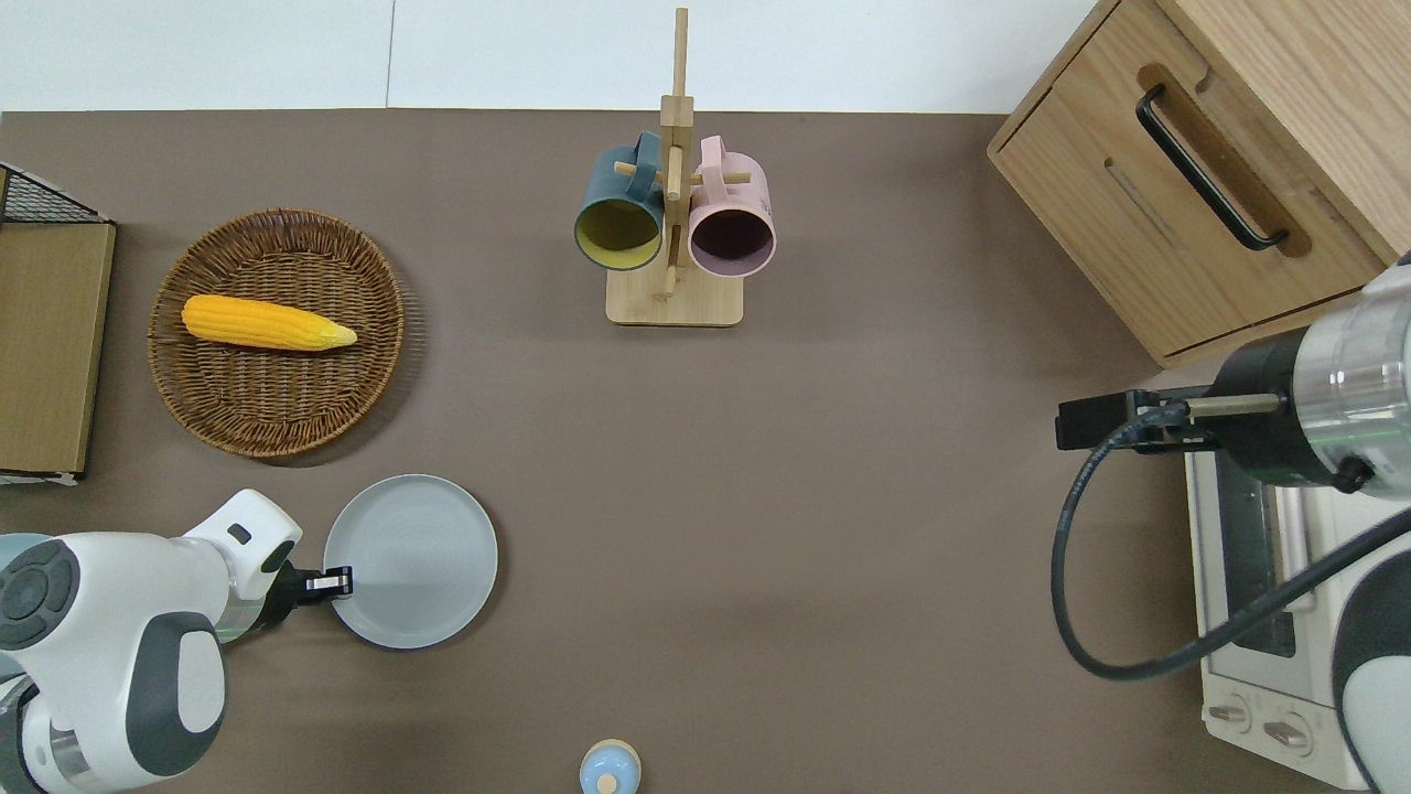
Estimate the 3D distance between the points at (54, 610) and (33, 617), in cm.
1.2
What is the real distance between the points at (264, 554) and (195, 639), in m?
0.09
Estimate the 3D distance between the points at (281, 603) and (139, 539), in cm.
15.9
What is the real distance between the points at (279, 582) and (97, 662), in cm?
18.5
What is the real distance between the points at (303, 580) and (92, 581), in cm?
22.4
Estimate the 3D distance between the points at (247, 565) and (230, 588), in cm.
2.1
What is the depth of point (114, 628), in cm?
50.5
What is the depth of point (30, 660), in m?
0.48
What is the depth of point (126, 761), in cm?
49.4
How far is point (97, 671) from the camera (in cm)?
49.4
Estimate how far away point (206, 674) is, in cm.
54.7
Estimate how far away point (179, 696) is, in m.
0.52
